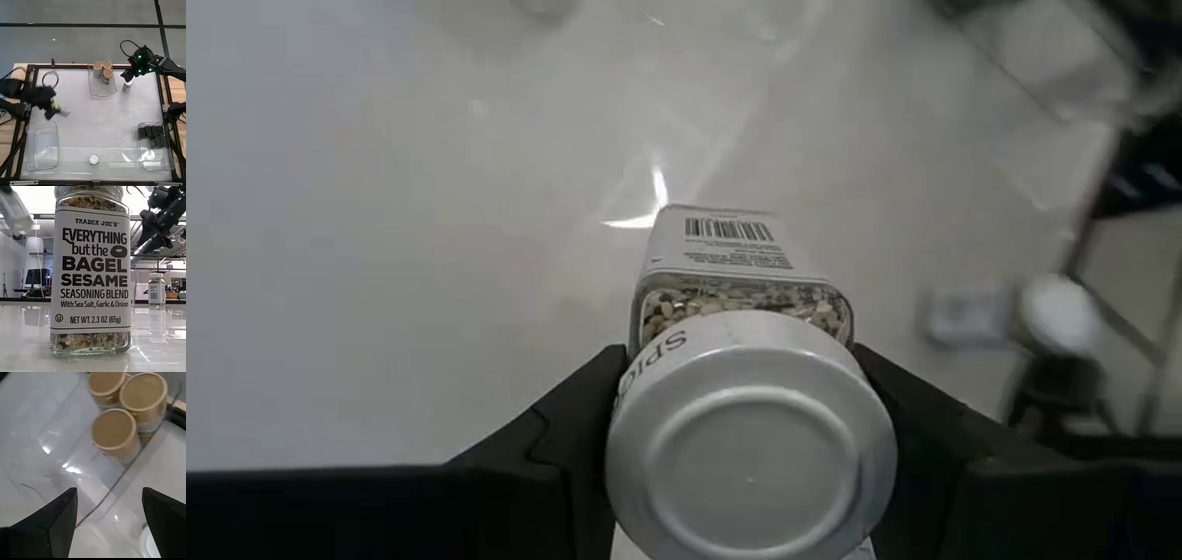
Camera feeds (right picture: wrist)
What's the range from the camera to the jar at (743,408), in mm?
Roughly 72 millimeters

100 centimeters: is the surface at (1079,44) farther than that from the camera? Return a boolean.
False

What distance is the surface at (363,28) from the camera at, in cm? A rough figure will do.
Roughly 30 centimeters

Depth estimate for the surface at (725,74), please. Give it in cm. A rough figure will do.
Roughly 38 centimeters

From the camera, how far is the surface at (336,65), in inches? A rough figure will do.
Roughly 12 inches

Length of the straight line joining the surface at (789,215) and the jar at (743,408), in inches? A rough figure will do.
Roughly 13 inches

